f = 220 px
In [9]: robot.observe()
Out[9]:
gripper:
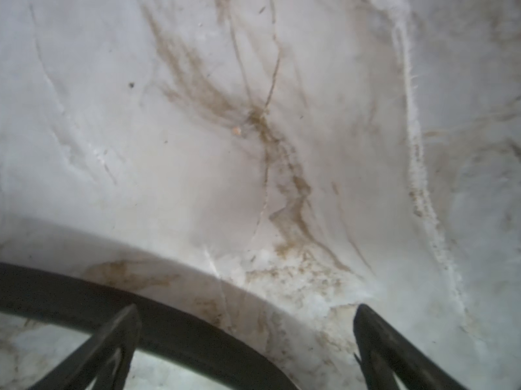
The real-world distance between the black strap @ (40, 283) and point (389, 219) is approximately 8.4 inches.
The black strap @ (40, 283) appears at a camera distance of 4.7 inches.
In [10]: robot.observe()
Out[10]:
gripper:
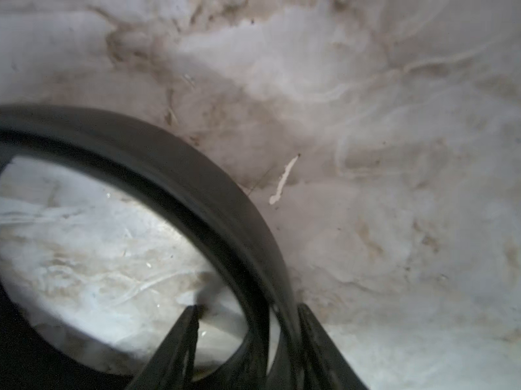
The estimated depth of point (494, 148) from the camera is 3.0 inches.
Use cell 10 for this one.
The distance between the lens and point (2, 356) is 3.7 inches.
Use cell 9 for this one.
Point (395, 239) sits 5.6 inches from the camera.
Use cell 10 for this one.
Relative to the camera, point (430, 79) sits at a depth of 2.8 inches.
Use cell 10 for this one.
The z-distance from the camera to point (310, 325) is 3.2 inches.
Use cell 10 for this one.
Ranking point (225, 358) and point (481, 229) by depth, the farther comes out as point (225, 358).
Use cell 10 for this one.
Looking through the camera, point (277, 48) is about 2.6 inches away.
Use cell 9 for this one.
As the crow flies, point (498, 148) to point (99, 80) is 9.5 inches.
